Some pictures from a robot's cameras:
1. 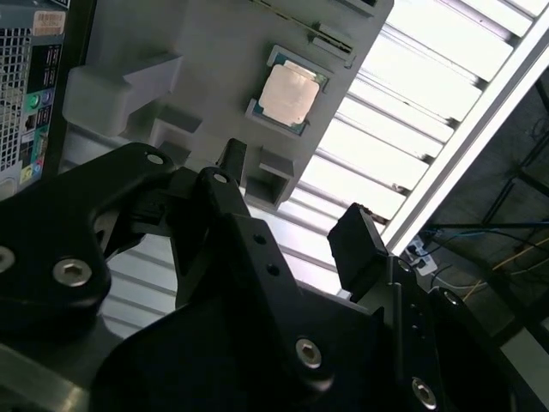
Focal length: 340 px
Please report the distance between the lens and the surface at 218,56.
Somewhere near 287 mm.
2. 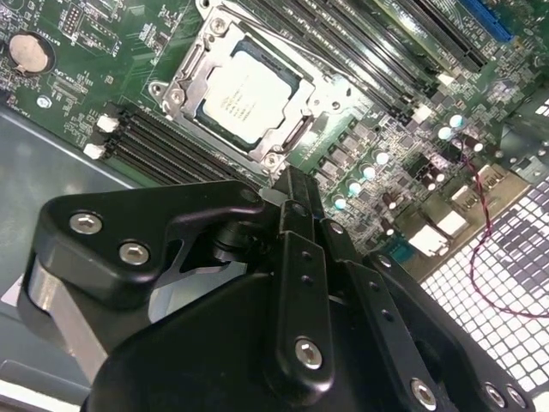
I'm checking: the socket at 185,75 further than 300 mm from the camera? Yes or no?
No.
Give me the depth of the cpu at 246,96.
I'd say 203 mm.
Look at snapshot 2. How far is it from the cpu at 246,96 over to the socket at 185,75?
Roughly 37 mm in a straight line.
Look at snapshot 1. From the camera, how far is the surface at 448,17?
Roughly 279 mm.
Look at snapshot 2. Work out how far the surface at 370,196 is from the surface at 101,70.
It comes to 195 mm.
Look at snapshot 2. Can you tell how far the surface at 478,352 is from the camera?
It's roughly 87 mm from the lens.
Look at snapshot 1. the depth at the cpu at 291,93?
287 mm or so.
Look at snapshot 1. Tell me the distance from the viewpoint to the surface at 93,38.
Close to 281 mm.
